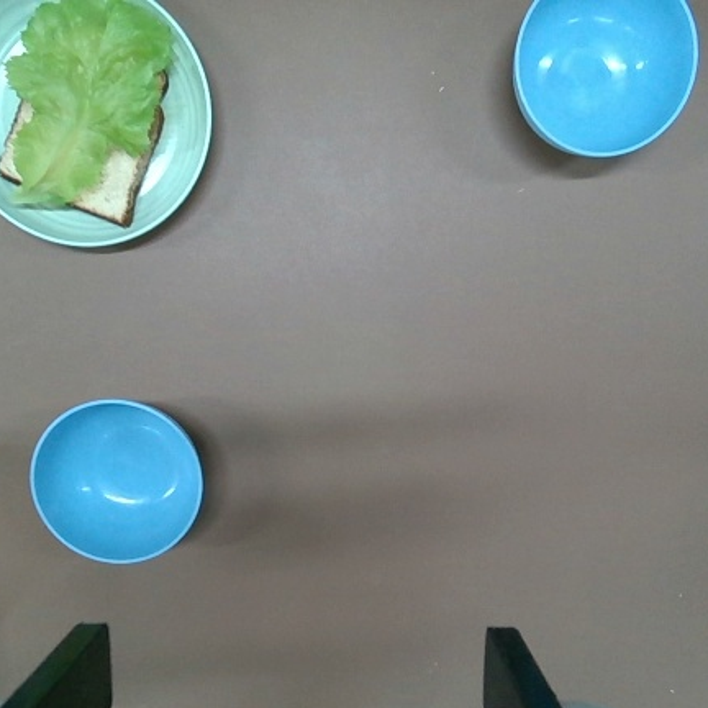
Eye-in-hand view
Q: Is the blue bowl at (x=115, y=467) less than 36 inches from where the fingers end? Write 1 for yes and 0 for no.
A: 1
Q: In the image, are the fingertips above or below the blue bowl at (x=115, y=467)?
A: below
